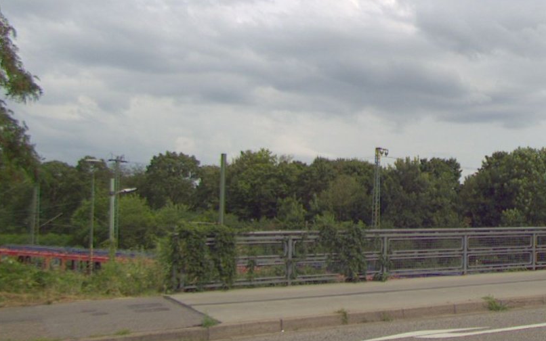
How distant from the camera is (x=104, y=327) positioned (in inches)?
357

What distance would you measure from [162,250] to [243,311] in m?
3.06

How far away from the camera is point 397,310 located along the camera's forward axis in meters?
10.0

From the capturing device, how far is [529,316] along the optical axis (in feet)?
31.3

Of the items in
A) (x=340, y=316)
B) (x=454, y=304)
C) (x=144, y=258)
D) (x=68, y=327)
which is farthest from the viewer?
(x=144, y=258)

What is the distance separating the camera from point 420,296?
11015 millimetres

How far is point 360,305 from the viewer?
33.5ft

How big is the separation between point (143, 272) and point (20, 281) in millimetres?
3392

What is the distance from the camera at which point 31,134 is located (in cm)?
1278

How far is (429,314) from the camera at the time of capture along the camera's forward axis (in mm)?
10019

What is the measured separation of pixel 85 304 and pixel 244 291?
2578mm

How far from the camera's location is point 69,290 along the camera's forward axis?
40.0 ft

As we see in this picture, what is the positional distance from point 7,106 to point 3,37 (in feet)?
7.76

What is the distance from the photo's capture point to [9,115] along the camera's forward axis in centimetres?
1252

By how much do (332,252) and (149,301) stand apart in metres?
3.92

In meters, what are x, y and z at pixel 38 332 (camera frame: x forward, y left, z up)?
(8.80, 2.76, -1.90)

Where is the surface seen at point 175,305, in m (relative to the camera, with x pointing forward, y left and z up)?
(10.67, 1.42, -1.99)

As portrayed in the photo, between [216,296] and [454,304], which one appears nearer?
[454,304]

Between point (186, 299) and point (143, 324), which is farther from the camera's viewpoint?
point (186, 299)

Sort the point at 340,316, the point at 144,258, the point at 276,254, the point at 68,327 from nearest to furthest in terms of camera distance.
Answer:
1. the point at 68,327
2. the point at 340,316
3. the point at 276,254
4. the point at 144,258

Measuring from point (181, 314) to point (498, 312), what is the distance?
4.78 m

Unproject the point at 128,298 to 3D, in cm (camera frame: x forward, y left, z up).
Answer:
(1155, 227, -202)

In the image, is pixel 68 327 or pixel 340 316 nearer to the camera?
pixel 68 327
